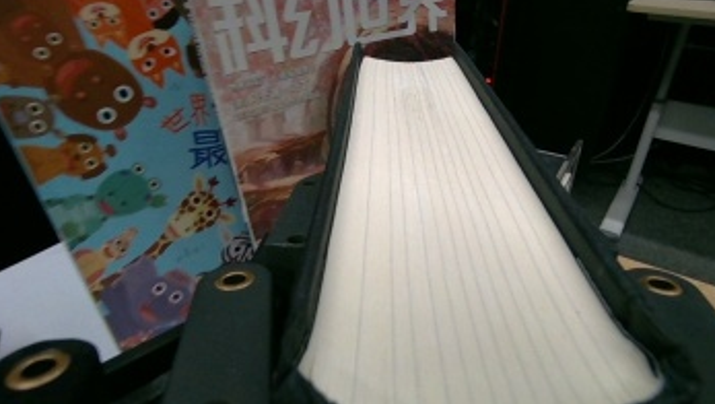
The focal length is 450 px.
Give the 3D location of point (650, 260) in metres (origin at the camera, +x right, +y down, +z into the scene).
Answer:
(0.949, 0.191, 1.391)

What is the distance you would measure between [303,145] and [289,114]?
0.077ft

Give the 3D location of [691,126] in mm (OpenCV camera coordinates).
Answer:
(1173, -264, 1490)

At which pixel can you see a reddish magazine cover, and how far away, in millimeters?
[289, 81], 281 millimeters

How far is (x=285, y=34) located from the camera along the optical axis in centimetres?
27.0

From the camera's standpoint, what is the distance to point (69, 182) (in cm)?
26.9

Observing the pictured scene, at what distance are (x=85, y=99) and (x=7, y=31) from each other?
1.77 inches

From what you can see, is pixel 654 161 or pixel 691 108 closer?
pixel 691 108

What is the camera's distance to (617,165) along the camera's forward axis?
71.25 inches

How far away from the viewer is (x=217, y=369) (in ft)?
0.188

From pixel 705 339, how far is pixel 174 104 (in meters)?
0.296

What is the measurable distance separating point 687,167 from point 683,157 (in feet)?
0.169

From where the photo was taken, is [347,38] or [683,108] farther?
[683,108]

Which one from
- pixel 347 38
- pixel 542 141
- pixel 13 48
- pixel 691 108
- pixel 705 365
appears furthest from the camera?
pixel 542 141

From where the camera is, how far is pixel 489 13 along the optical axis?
72.20 inches

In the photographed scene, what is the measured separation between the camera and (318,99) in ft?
0.974

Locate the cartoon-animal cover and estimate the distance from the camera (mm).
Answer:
[104,143], 273 mm

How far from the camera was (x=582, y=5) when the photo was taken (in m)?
1.452

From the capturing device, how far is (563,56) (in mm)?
1576
